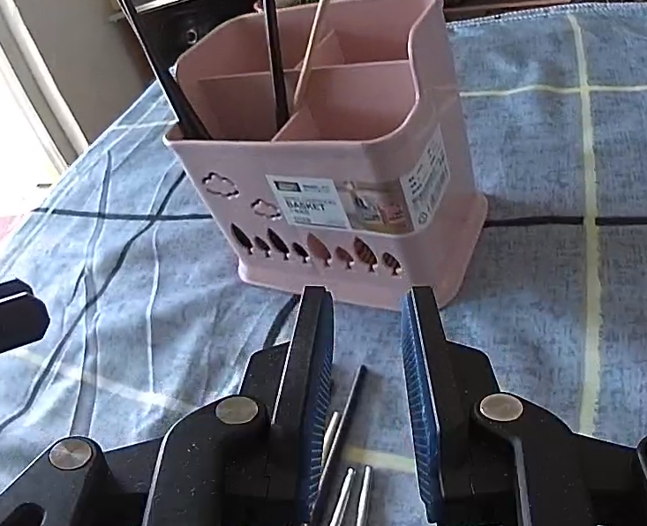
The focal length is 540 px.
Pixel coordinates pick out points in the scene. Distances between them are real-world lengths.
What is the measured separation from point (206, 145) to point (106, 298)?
0.577 feet

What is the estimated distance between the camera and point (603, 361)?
220 millimetres

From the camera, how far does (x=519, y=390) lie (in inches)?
9.12

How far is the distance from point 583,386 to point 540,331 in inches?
1.43

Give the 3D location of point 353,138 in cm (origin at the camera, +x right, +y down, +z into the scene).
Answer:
(1.5, -6.4, 27.5)

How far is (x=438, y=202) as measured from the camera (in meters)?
0.259

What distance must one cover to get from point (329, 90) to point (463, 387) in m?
0.203

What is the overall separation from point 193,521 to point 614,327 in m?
0.226

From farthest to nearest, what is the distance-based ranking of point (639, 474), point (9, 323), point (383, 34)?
point (383, 34)
point (9, 323)
point (639, 474)

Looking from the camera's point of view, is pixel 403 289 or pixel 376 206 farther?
pixel 403 289

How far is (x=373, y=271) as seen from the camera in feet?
0.941

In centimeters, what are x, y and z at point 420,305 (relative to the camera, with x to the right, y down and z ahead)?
(2.0, 0.9, 11.4)

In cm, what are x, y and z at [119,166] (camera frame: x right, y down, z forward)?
(-21.4, -9.4, 53.4)

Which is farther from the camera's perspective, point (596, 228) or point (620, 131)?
point (620, 131)

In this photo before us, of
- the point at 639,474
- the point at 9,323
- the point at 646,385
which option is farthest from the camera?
the point at 646,385

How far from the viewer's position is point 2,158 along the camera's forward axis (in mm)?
2874

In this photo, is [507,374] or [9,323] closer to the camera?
[9,323]

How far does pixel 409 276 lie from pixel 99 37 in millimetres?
1470

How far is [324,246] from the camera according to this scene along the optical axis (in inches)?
11.34

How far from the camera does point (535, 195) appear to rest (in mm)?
312

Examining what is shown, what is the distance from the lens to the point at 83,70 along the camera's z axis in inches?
54.15

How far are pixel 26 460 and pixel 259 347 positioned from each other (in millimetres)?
171

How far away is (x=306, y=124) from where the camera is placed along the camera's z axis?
0.908 feet
